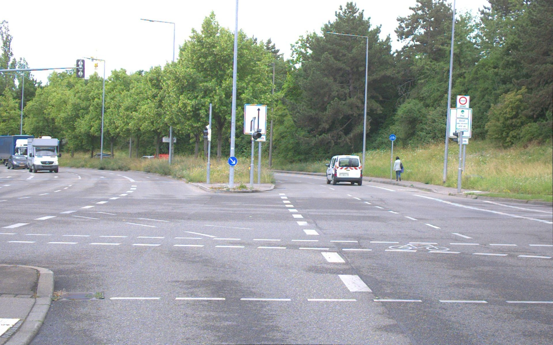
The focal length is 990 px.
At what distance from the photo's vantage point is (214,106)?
61.0 meters

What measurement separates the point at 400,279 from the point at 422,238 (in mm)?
6507

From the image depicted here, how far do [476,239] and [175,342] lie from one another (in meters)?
11.9

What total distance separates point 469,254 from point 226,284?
557 centimetres

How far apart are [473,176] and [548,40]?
75.7 ft

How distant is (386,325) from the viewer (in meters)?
8.81

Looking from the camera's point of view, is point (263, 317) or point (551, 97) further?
point (551, 97)

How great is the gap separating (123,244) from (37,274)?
534 cm

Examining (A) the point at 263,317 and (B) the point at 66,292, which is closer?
(A) the point at 263,317

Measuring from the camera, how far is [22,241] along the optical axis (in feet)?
55.3

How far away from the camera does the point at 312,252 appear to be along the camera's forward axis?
15490 mm

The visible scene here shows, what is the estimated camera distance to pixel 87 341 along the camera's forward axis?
8.00m

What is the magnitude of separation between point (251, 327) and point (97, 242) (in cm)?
855

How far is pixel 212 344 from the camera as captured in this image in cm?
793

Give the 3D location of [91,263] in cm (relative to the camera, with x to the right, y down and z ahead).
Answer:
(-247, 127, 1329)

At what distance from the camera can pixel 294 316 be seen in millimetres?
9314

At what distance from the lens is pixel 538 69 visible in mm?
69631

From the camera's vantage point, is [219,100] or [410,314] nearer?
[410,314]

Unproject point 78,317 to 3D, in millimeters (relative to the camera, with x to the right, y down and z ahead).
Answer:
(-1826, 1374, 9199)

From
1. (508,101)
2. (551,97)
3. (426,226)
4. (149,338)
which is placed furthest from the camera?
(508,101)

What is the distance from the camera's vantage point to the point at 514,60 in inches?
2974

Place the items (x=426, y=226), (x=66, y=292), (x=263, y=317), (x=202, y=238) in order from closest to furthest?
(x=263, y=317) → (x=66, y=292) → (x=202, y=238) → (x=426, y=226)

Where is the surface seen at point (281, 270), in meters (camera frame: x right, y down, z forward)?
(0.08, 1.32, 12.93)
